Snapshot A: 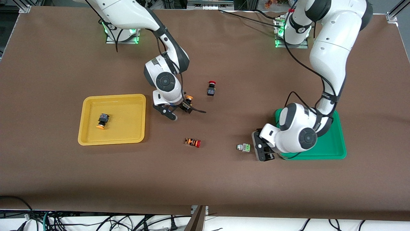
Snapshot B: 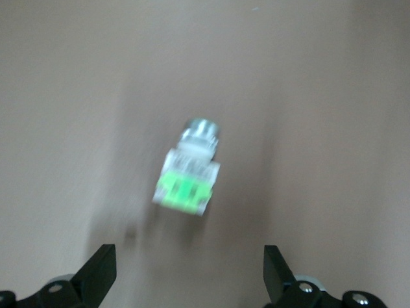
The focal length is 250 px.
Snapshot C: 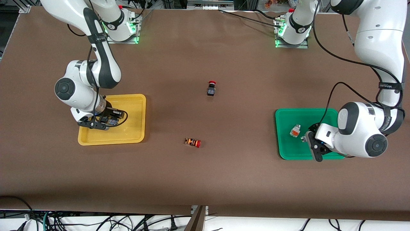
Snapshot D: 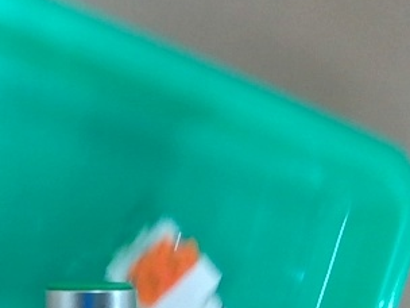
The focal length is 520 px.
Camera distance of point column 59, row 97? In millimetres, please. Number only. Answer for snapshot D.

230

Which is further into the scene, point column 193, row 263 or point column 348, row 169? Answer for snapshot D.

point column 348, row 169

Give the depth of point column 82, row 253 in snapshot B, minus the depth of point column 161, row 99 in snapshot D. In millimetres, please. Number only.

-53

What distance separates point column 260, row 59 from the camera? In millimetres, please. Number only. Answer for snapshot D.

275

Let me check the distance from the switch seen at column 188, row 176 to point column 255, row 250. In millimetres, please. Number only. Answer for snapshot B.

82

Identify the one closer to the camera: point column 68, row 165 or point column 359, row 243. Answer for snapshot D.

point column 68, row 165

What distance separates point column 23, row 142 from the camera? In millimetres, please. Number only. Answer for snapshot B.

185

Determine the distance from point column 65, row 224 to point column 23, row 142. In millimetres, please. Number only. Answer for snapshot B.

68

